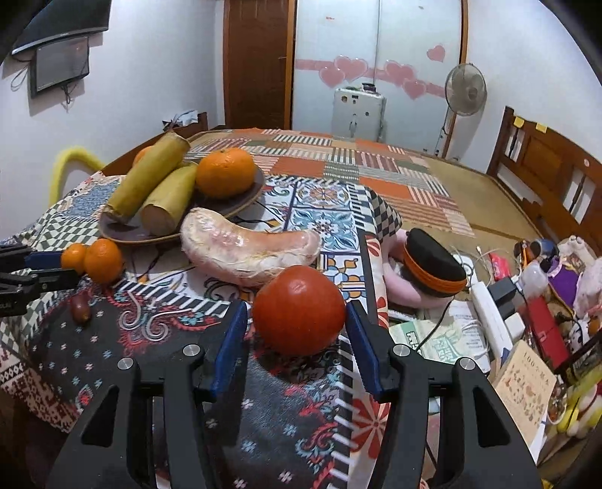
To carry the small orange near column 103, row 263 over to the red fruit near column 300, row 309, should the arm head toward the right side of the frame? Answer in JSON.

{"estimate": "yes"}

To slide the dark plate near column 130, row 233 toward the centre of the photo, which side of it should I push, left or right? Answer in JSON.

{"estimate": "left"}

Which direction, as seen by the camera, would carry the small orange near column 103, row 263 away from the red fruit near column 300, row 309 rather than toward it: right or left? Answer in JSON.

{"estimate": "left"}

